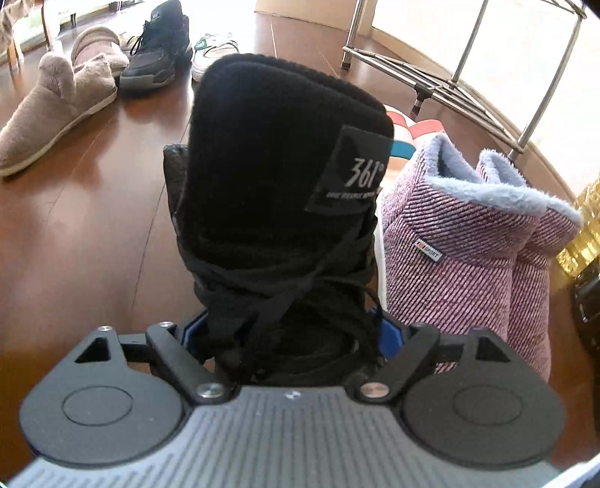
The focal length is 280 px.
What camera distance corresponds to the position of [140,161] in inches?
11.60

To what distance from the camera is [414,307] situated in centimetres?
14.8

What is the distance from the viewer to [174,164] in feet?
0.420

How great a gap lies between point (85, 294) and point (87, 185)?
151mm

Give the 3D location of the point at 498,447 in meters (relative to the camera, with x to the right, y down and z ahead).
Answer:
(0.038, 0.038, 0.032)

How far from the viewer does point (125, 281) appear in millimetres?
205

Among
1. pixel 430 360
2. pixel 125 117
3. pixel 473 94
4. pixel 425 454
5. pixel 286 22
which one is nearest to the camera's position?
pixel 425 454

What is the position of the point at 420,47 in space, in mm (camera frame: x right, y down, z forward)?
(458, -741, 775)

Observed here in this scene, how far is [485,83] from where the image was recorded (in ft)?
1.729

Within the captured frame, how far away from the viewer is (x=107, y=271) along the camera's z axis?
0.207m

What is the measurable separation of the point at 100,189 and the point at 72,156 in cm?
11.6

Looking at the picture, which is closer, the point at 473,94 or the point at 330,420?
the point at 330,420

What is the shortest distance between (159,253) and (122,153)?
0.182 meters

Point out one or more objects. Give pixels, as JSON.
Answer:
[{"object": "purple fleece boots", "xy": [469, 240]}, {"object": "black high-top sneaker", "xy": [281, 210]}]

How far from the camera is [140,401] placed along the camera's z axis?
0.049 m

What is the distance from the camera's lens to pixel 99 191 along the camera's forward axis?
0.259m

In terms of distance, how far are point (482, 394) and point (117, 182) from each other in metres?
0.353

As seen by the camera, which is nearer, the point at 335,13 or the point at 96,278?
the point at 96,278
